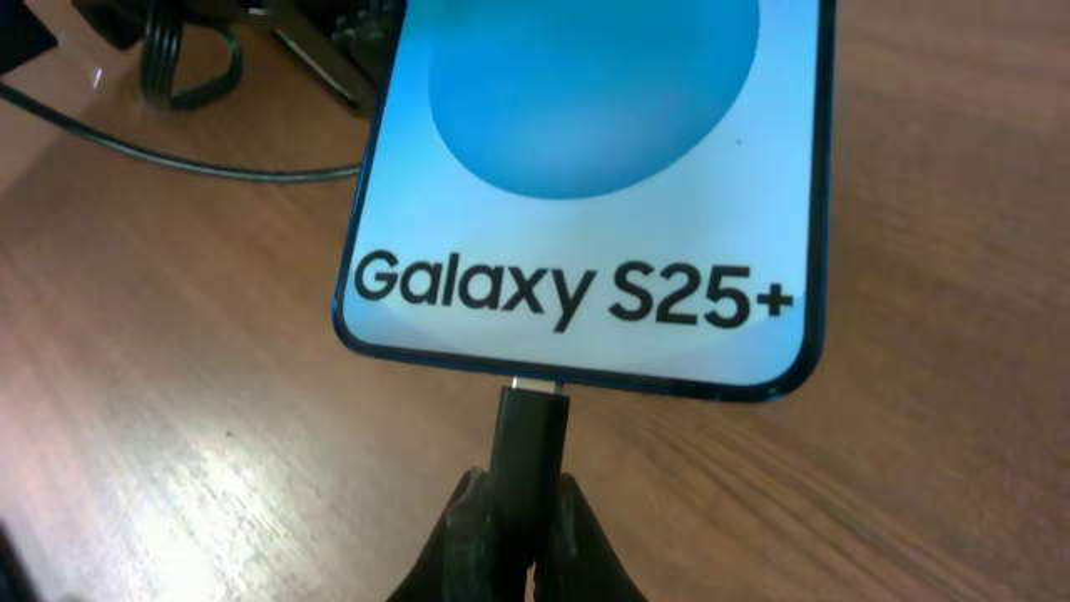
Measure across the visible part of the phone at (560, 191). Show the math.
Real span ≈ 7.5 cm
Edge pixels: (359, 184), (826, 202)
Apparent span = sqrt((826 - 359)^2 + (202 - 184)^2) = 467 px
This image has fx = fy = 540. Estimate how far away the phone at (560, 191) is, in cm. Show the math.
Distance = focal length * real span / apparent span = 540 * 7.5 / 467 = 8.7 cm
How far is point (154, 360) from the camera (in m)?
0.43
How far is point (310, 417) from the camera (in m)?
0.37
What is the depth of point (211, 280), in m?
0.45
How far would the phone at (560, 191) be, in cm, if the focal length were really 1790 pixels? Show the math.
Distance = focal length * real span / apparent span = 1790 * 7.5 / 467 = 28.7 cm
